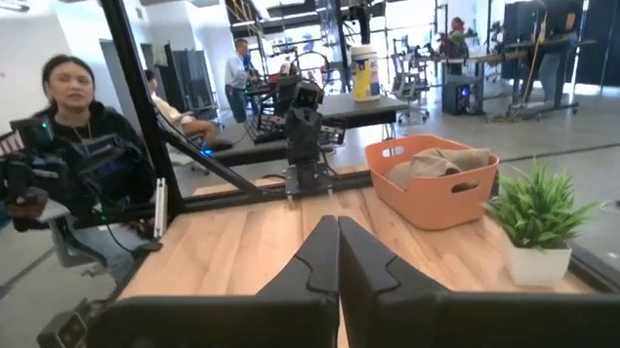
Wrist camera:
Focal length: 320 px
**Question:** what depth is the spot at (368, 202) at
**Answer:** I'd estimate 767 millimeters.

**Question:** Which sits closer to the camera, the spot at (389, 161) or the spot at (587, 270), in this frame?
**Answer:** I'd say the spot at (587, 270).

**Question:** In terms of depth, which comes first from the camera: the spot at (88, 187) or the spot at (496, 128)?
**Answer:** Pretty sure it's the spot at (88, 187).

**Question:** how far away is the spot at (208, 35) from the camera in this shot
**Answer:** Around 4824 millimeters.

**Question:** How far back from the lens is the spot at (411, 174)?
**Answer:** Approximately 638 millimeters.

